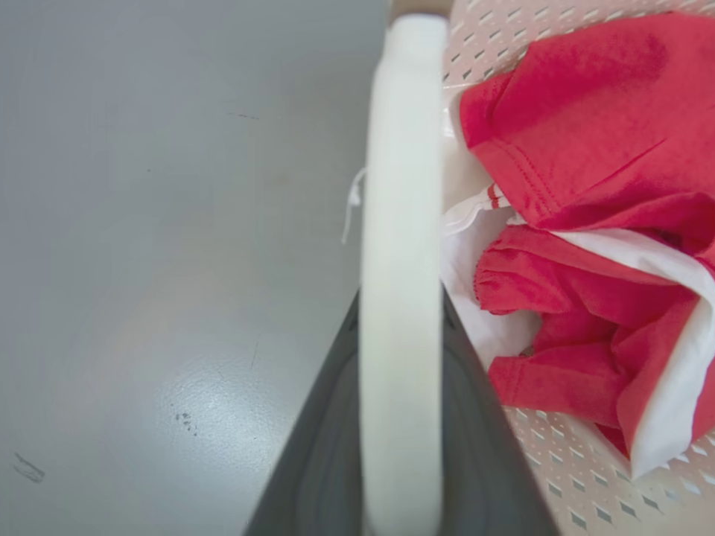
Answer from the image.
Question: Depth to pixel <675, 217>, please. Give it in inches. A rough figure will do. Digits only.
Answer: 5

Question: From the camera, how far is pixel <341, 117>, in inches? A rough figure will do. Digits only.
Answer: 8

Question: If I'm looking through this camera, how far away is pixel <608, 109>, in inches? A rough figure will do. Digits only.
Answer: 5

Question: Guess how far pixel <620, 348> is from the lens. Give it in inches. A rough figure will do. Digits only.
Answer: 6

